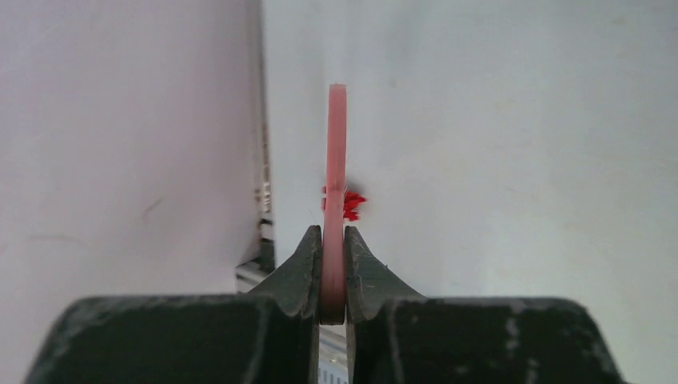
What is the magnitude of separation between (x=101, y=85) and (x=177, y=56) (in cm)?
9.7

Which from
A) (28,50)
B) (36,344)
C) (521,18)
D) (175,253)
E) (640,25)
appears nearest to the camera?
(640,25)

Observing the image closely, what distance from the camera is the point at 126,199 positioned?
15.23 inches

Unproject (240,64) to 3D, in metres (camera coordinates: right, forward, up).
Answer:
(-0.144, 0.490, 0.185)

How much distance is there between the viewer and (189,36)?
424mm

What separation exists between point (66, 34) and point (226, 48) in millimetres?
185

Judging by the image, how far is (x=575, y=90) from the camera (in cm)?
25.2

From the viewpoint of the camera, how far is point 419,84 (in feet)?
1.041

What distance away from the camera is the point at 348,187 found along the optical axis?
385 millimetres

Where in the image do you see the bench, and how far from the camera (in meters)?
(512, 120), 0.280 meters

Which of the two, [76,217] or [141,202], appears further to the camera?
[141,202]

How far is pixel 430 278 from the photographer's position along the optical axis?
34.9 centimetres

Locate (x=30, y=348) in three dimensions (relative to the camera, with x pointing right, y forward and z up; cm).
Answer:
(-30.1, 33.1, -15.0)

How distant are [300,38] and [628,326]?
40.3cm

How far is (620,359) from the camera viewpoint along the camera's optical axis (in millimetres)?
269

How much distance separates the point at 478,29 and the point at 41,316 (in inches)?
19.08

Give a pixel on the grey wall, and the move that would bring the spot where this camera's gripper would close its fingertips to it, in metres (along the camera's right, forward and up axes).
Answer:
(120, 120), offset (-0.239, 0.222, 0.097)

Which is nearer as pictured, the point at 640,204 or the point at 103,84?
the point at 640,204

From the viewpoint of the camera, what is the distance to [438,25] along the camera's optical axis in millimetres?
298

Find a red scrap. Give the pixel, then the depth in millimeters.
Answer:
[352, 204], 378 millimeters

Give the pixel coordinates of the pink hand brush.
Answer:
(336,152)
